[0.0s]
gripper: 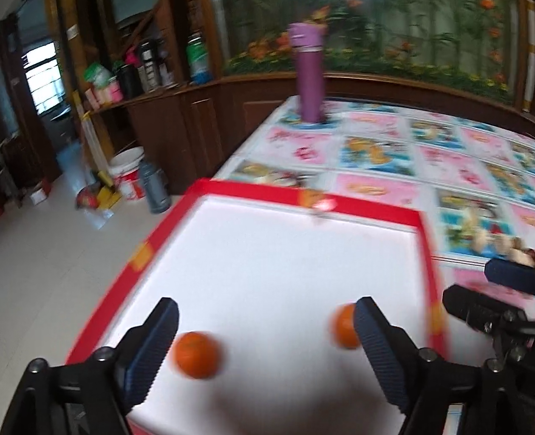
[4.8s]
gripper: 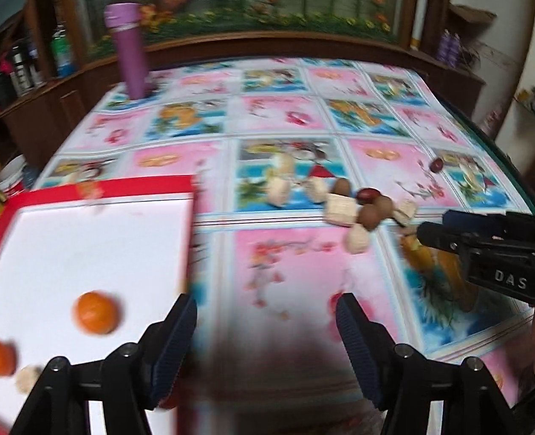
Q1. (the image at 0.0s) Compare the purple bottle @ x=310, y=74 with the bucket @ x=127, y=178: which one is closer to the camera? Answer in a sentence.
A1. Out of the purple bottle @ x=310, y=74 and the bucket @ x=127, y=178, closest to the camera is the purple bottle.

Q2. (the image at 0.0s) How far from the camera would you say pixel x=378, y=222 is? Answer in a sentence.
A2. The scene depth at pixel x=378, y=222 is 26.5 cm.

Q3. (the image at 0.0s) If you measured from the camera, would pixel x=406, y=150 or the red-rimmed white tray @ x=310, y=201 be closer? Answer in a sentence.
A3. Comparing pixel x=406, y=150 with the red-rimmed white tray @ x=310, y=201, the nearer to the camera is the red-rimmed white tray @ x=310, y=201.

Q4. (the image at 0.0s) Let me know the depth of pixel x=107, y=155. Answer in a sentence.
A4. The range from the camera to pixel x=107, y=155 is 174.9 cm.

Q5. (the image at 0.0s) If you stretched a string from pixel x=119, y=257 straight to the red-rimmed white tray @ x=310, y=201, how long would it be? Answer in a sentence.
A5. The actual distance between pixel x=119, y=257 and the red-rimmed white tray @ x=310, y=201 is close to 142.2 cm.

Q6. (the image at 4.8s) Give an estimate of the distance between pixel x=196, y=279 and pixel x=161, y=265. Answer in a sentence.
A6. Pixel x=196, y=279 and pixel x=161, y=265 are 3.3 cm apart.

